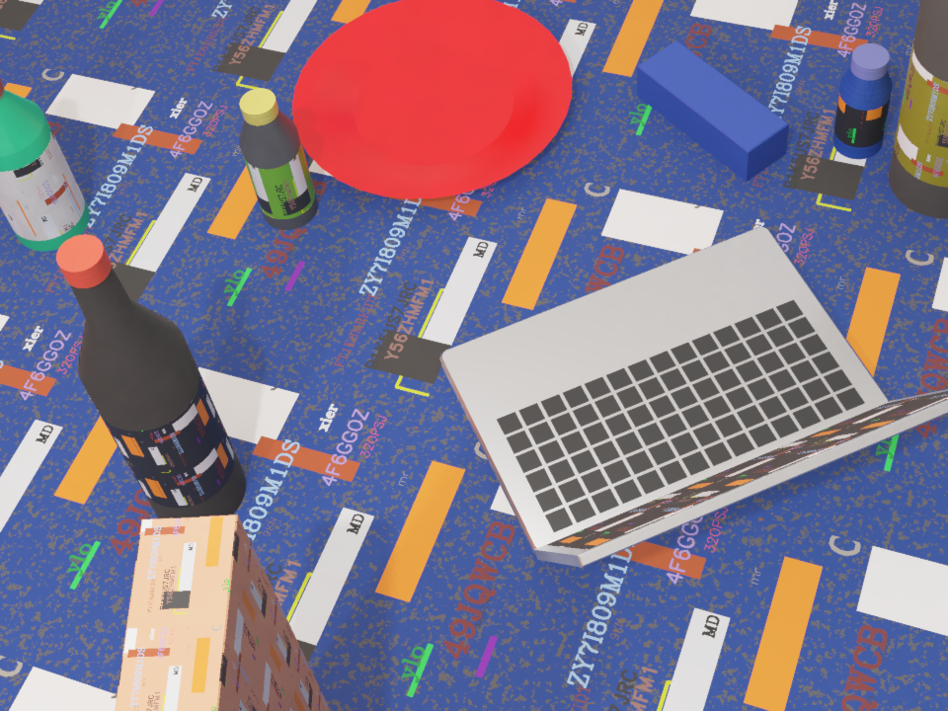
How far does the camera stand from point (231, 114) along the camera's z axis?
1.430 metres

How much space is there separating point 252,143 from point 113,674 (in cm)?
44.5

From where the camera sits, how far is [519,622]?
1.102 m

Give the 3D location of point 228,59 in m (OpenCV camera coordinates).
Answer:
(-0.240, -0.289, 1.473)

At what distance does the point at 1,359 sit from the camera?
4.230 ft

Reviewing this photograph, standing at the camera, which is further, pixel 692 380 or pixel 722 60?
pixel 722 60

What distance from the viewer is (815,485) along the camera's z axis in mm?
1142

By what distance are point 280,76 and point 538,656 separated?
651 mm

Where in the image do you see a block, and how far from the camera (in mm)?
(712,111), 1317 mm

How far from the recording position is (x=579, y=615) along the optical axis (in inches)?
43.34

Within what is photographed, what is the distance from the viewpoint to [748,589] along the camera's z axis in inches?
43.28

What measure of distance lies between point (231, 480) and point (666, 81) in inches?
20.73

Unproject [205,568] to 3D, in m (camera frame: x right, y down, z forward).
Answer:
(-0.140, 0.111, 0.788)

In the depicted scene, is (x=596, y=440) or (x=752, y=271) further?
(x=752, y=271)

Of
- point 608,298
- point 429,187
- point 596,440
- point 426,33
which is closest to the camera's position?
point 596,440

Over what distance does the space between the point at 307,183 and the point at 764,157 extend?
15.68 inches

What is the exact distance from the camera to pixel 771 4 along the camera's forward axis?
1.441m

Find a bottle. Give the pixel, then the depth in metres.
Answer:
[863, 103], 1.264 metres

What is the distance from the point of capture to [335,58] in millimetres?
1435
